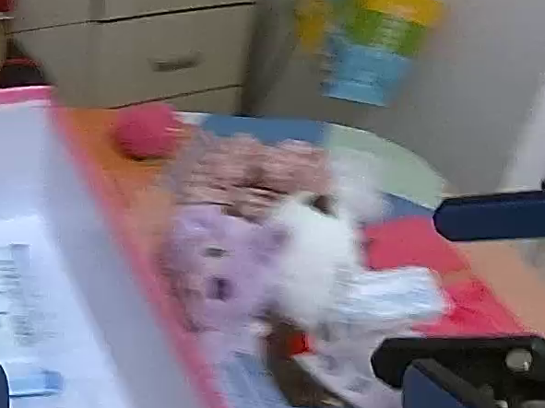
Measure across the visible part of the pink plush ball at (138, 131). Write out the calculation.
Real size ≈ 5.8 cm
Edges: (112, 131), (179, 131)
Size in the image = 179 - 112 = 67 px
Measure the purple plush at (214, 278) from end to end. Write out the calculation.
Real size ≈ 7.3 cm
Edges: (201, 330), (231, 215)
Size in the image = √((231 - 201)² + (330 - 215)²) = 119 px
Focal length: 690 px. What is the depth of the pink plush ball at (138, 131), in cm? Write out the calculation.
Depth = focal length · real size / size in the image = 690 · 5.8 / 67 = 59.7 cm
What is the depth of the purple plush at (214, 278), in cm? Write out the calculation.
Depth = focal length · real size / size in the image = 690 · 7.3 / 119 = 42.3 cm
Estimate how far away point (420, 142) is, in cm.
100.7
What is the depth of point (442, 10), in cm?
91.6
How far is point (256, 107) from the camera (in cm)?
145.9
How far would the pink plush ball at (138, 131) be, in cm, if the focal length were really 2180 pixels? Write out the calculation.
Depth = focal length · real size / size in the image = 2180 · 5.8 / 67 = 188.7 cm
